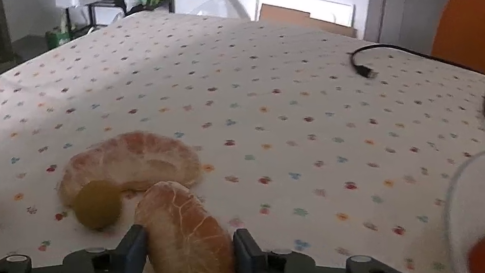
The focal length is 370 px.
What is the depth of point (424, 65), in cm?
37.6
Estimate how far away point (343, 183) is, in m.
0.220
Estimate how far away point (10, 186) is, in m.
0.225
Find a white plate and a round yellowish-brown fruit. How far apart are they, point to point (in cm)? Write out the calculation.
White plate: pixel (476, 187), depth ≈ 16.4 cm
Round yellowish-brown fruit: pixel (98, 203), depth ≈ 18.8 cm
Difference in the image plane ≈ 21.5 cm
Depth difference = 18.8 − 16.4 = 2.4 cm
Total distance = √(difference in the image plane² + depth difference²) = √(21.5² + 2.4²) = 21.6 cm
